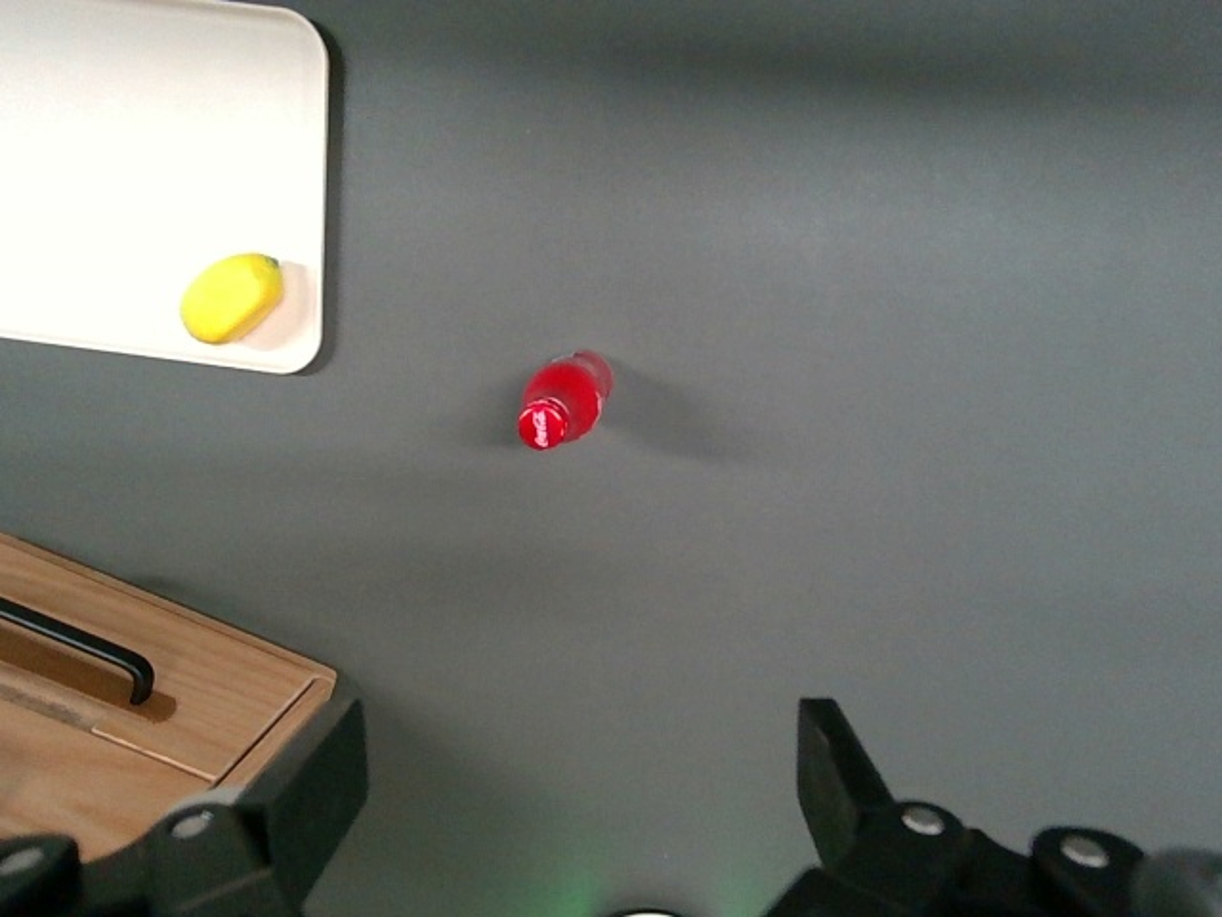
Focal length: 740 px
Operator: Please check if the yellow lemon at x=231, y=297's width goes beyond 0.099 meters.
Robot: No
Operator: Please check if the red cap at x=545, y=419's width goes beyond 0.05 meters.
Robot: No
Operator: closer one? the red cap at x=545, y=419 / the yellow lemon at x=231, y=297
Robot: The red cap
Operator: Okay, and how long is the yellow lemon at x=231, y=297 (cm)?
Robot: 8.2 centimeters
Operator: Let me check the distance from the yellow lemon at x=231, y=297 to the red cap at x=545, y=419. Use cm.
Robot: 28.4 centimeters
